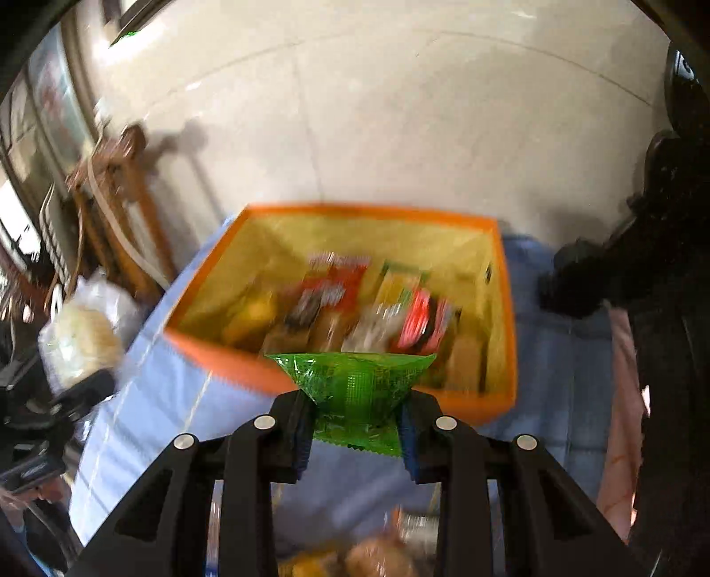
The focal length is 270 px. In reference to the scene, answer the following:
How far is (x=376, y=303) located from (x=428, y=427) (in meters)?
0.259

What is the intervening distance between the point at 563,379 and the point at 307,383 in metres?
0.334

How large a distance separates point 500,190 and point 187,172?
2.076 feet

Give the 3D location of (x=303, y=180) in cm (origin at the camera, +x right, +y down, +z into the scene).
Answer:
(-9.2, -20.5, 43.0)

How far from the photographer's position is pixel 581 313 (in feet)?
0.979

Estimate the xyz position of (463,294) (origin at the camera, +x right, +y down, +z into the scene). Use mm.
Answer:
(143, -9, 351)

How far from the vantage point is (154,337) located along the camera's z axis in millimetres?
374

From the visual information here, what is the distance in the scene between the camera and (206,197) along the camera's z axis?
0.546m

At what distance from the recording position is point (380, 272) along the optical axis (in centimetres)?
37.2

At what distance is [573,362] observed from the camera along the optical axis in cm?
27.4

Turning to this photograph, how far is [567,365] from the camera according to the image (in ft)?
0.896

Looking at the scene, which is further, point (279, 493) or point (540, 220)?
point (540, 220)

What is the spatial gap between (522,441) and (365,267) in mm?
322

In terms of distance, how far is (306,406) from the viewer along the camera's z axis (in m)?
0.087

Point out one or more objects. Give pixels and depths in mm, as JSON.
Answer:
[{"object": "green packet", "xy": [355, 381], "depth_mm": 87}, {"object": "orange box", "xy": [501, 310], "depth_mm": 224}]

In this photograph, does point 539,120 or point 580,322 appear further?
point 580,322

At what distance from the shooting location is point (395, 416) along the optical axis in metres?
0.095
